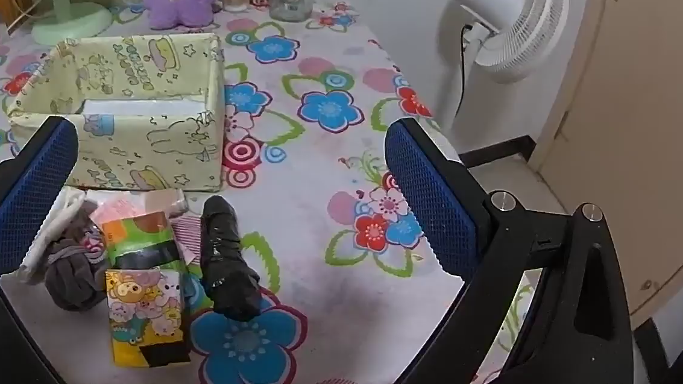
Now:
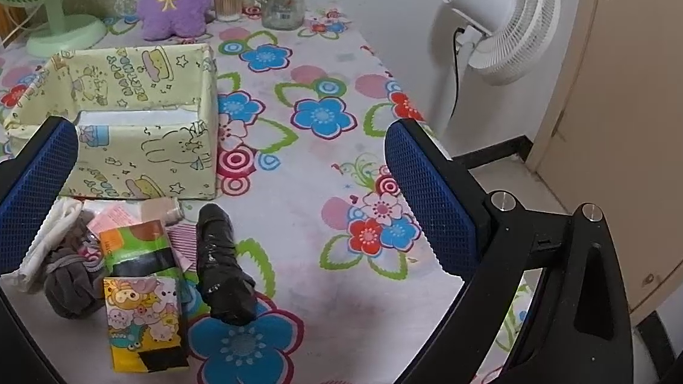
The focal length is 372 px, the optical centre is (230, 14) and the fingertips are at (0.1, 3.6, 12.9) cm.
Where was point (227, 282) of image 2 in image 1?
[232, 276]
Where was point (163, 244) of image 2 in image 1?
[166, 236]
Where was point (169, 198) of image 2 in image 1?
[174, 189]
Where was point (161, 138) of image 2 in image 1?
[167, 129]
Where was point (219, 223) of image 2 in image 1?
[224, 216]
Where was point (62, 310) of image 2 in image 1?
[63, 302]
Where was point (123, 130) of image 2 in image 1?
[129, 120]
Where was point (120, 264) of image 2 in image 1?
[123, 256]
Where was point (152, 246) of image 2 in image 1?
[156, 238]
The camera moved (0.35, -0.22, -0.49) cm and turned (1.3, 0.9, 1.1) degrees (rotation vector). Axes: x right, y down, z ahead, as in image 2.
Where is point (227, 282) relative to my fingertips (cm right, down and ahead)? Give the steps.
Match in image 1: (232, 276)
Lens distortion: too large to triangulate
Estimated depth ≈ 19.8 cm
Right of the camera ≈ -0.2 cm
Down from the camera ≈ 17.6 cm
Offset = (right, down, depth) − fingertips = (-0.2, 17.6, 19.8) − (0.1, 3.6, 12.9) = (-0.3, 14.0, 6.9) cm
Between the fingers? no
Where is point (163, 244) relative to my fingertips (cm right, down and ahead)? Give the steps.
Match in image 1: (166, 236)
Lens distortion: too large to triangulate
Estimated depth ≈ 24.6 cm
Right of the camera ≈ -5.2 cm
Down from the camera ≈ 17.8 cm
Offset = (right, down, depth) − fingertips = (-5.2, 17.8, 24.6) − (0.1, 3.6, 12.9) = (-5.3, 14.2, 11.7) cm
Between the fingers? no
